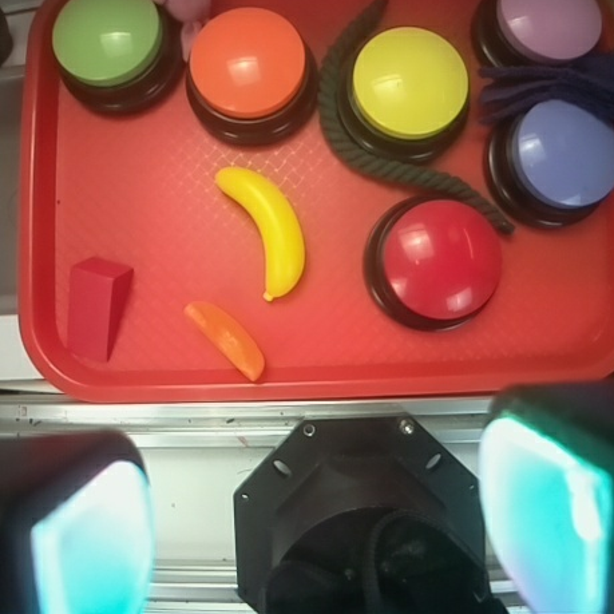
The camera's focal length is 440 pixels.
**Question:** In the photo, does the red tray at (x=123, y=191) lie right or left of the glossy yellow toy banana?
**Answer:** left

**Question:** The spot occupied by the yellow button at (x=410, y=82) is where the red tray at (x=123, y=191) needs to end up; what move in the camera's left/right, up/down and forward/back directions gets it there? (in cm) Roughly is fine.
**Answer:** right 18 centimetres, up 6 centimetres, back 3 centimetres

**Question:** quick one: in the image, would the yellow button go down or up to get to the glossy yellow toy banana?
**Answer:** down

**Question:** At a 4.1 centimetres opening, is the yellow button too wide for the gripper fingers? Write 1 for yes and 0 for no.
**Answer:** 1

